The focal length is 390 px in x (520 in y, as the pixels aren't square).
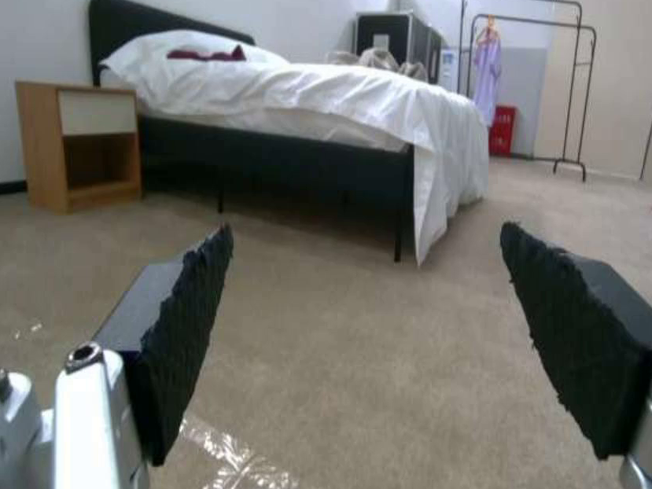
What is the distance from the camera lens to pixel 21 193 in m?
2.034

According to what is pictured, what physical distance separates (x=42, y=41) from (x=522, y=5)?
5.317m

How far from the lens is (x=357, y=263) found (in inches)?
58.37

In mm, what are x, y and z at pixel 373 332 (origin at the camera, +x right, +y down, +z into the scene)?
(133, 181, 1053)

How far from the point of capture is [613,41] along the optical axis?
4.539 m

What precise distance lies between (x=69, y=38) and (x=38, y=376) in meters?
1.921

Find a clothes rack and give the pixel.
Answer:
[523, 82]

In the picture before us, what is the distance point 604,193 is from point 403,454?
374.2 cm

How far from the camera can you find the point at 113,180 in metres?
2.146

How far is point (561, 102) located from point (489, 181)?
2.374 metres

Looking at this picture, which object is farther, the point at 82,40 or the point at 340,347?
the point at 82,40

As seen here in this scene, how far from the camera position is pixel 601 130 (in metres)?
4.732

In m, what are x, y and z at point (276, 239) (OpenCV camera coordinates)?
(-0.214, -0.018, 1.679)

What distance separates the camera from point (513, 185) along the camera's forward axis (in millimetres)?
3287

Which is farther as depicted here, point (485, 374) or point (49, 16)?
point (49, 16)

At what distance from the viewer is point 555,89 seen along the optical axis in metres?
4.978

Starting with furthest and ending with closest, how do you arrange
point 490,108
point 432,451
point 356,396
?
point 490,108, point 356,396, point 432,451

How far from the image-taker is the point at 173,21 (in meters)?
2.701
